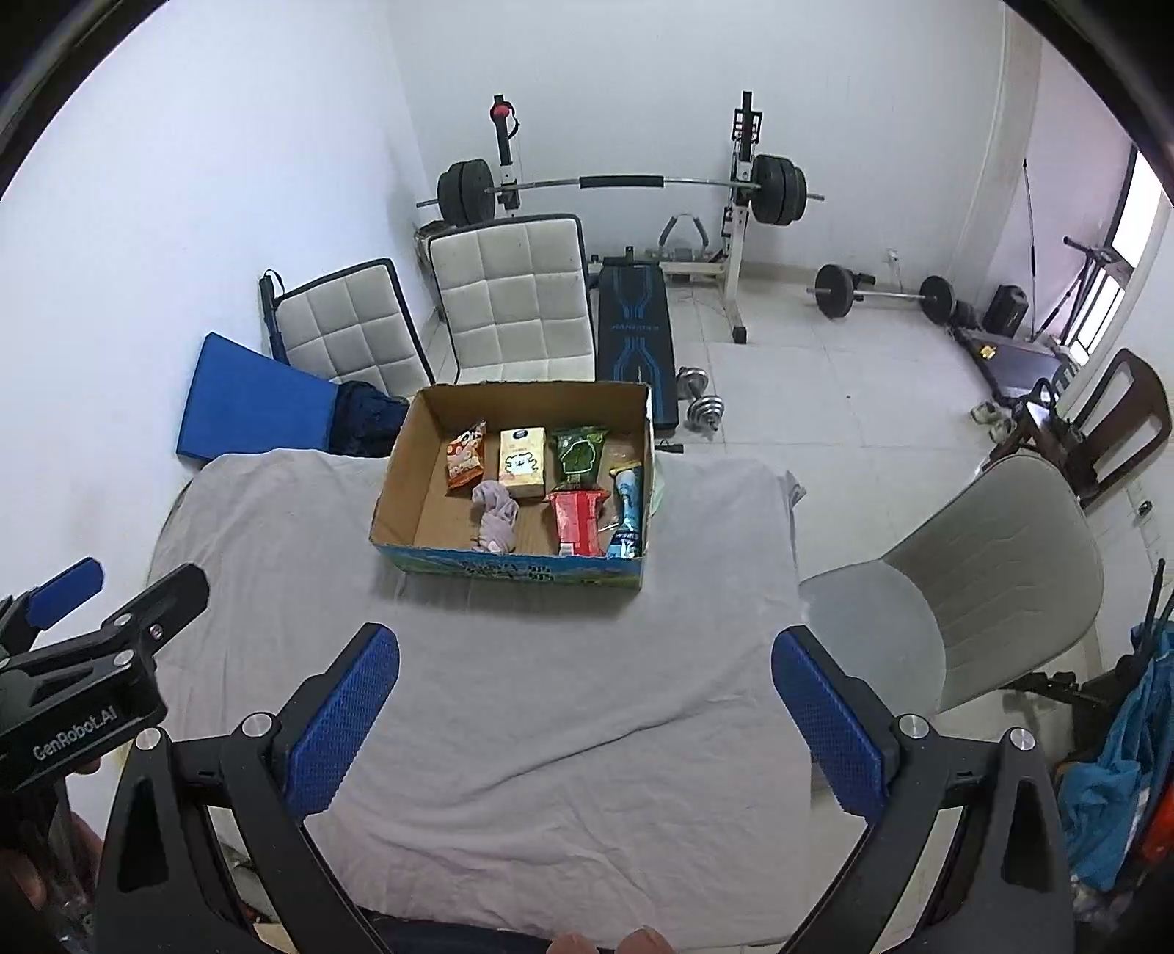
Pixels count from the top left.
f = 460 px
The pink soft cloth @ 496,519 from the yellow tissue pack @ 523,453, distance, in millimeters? They're about 102 mm apart.
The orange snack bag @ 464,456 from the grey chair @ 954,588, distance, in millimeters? They're about 942 mm apart.
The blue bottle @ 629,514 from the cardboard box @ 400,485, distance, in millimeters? They're about 303 mm apart.
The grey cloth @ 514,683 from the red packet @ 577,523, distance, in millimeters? They're about 207 mm apart.
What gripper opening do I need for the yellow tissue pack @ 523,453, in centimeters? 6.2 cm or so.
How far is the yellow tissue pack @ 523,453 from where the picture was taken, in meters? Roughly 0.609 m from the viewpoint.
